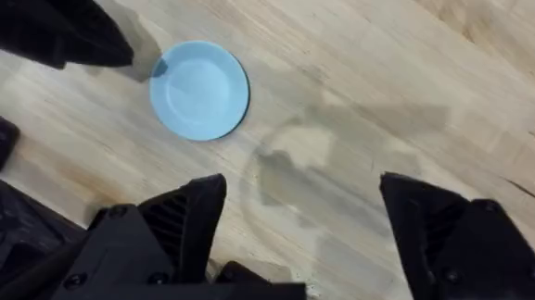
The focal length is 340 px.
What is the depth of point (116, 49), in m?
0.301
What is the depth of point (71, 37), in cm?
26.4
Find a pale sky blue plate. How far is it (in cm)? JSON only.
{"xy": [198, 80], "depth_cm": 39.4}
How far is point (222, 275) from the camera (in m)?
0.430
